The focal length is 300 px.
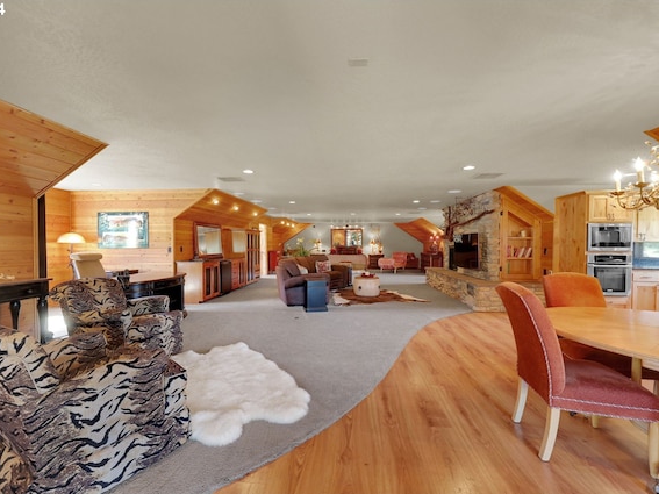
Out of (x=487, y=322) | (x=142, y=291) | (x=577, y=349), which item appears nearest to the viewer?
(x=577, y=349)

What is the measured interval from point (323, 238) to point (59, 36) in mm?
15141

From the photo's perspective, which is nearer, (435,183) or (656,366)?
(656,366)

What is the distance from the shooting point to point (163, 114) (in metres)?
2.61

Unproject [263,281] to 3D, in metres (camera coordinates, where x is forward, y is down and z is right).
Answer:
(10.26, 1.21, -2.30)

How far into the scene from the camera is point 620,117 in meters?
2.75

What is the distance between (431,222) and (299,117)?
452 inches

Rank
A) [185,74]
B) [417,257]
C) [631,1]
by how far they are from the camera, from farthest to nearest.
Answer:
[417,257], [185,74], [631,1]

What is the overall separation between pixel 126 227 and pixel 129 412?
5759 millimetres

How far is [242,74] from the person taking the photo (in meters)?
2.00

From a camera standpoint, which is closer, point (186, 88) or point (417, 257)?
point (186, 88)

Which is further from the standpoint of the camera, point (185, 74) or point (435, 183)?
point (435, 183)

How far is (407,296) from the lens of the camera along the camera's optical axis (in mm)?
7395

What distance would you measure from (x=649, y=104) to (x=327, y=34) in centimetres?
277

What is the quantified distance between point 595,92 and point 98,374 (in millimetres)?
3804

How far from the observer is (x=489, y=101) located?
2.43m

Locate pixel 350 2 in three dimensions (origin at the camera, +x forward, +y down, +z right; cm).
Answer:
(139, -114, 10)

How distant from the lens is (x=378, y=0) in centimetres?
138

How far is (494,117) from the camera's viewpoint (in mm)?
2759

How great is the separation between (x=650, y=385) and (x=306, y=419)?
3197 mm

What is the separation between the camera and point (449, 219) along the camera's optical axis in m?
9.12

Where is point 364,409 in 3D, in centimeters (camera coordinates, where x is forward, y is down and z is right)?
(240, 131, 28)

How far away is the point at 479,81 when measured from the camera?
213 cm
